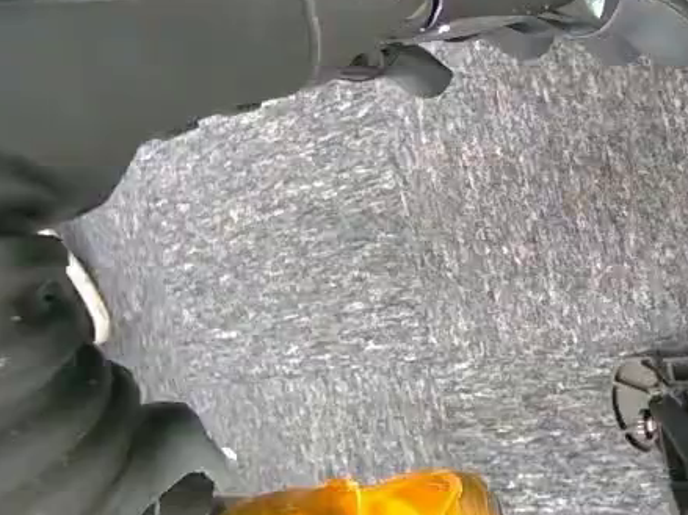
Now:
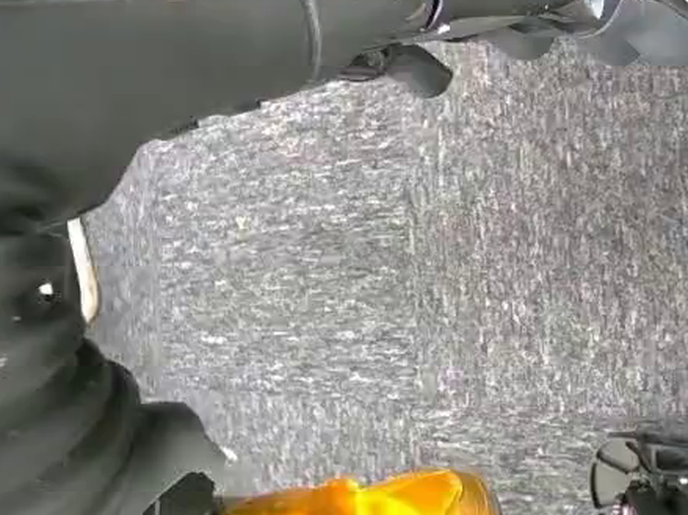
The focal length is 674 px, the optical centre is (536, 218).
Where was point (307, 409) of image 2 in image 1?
[329, 385]
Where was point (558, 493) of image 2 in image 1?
[584, 423]
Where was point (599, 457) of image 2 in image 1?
[618, 380]
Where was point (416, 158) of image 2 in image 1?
[395, 121]
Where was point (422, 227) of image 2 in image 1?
[412, 187]
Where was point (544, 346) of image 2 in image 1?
[549, 282]
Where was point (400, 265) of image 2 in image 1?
[397, 228]
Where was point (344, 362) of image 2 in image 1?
[357, 333]
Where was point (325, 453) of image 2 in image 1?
[352, 425]
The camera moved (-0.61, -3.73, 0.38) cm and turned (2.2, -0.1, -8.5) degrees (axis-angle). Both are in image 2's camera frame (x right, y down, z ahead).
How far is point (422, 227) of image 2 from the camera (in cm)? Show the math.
Same point in image 1: (412, 187)
Lens distortion: small
Without the rotation = (412, 187) rotated by (-2.2, 0.1, 8.5) degrees = (417, 195)
Shift in y = 195 − 227 = -32 px
Pixels from centre = 195 − 218 = -23 px
Depth = (focal length × move down − pixels from centre × move ahead) ÷ shift = (674 × (-3.73) − (-23) × 0.38) ÷ (-32) = (-2514.02 − (-8.74)) ÷ (-32) = -2505.28 ÷ (-32) = 78.3 cm
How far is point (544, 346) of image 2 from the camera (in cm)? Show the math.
Same point in image 1: (549, 282)
Lens distortion: small
Without the rotation = (549, 282) rotated by (-2.2, 0.1, 8.5) degrees = (539, 309)
Shift in y = 309 − 346 = -37 px
Pixels from centre = 309 − 218 = 91 px
Depth = (focal length × move down − pixels from centre × move ahead) ÷ shift = (674 × (-3.73) − 91 × 0.38) ÷ (-37) = (-2514.02 − 34.58) ÷ (-37) = -2548.6 ÷ (-37) = 68.9 cm
